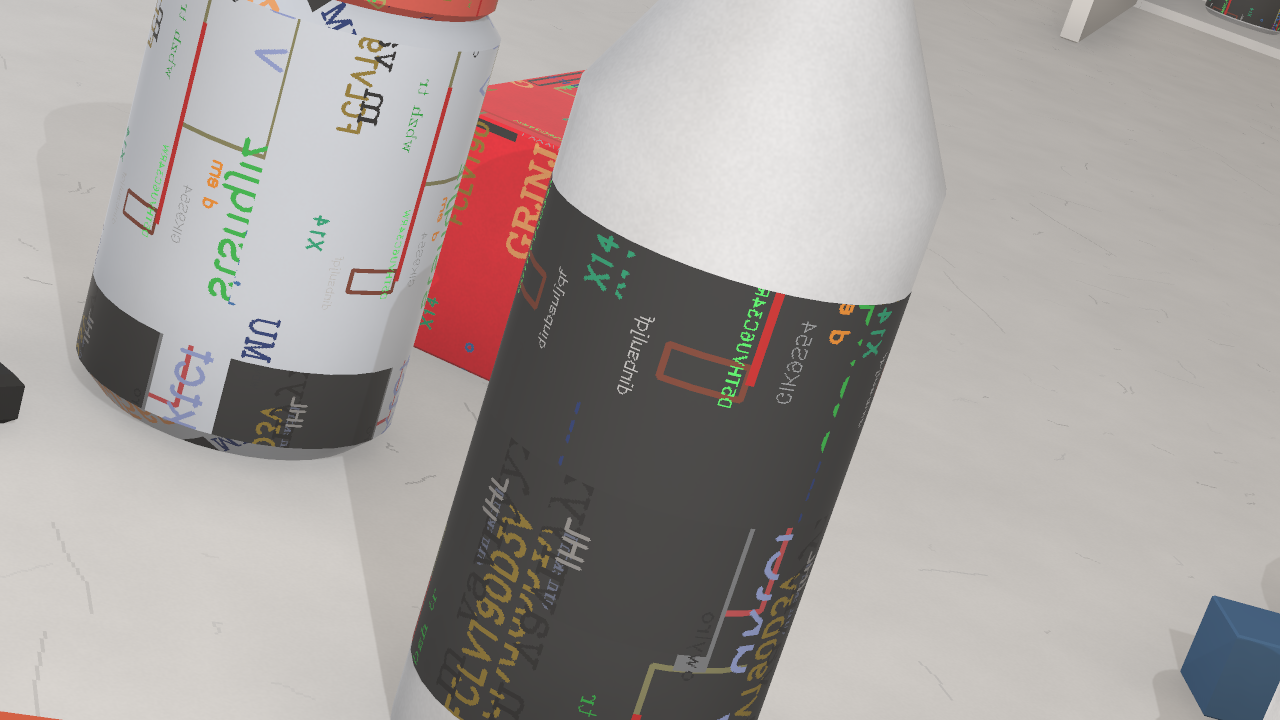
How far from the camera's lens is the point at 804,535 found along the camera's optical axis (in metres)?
0.389

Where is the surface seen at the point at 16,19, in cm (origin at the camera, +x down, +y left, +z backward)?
(-12.3, 22.5, -80.5)

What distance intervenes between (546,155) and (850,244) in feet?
0.759

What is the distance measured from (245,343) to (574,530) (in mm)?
143

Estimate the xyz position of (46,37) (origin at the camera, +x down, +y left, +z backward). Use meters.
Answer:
(-0.115, 0.211, -0.795)

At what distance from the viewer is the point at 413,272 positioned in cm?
51.0

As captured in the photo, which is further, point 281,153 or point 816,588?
point 816,588

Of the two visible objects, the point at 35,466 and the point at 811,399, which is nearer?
the point at 811,399

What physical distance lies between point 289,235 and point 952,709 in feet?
0.590

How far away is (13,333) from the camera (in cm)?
53.6

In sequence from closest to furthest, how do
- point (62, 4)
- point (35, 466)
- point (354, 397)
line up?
point (35, 466)
point (354, 397)
point (62, 4)

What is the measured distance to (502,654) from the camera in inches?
15.27

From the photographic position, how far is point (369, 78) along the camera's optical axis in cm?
47.7

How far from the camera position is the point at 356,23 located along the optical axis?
474 millimetres

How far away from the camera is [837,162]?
358 millimetres

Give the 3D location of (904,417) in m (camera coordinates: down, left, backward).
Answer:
(0.018, -0.081, -0.683)

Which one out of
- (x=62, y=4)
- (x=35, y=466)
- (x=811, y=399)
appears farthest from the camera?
(x=62, y=4)

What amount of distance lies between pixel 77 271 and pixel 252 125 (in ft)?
0.426

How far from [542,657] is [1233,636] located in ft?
0.709

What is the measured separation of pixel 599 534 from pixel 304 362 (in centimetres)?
14.3

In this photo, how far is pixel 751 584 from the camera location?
1.260ft

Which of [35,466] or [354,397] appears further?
[354,397]

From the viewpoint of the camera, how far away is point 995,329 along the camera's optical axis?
812 mm
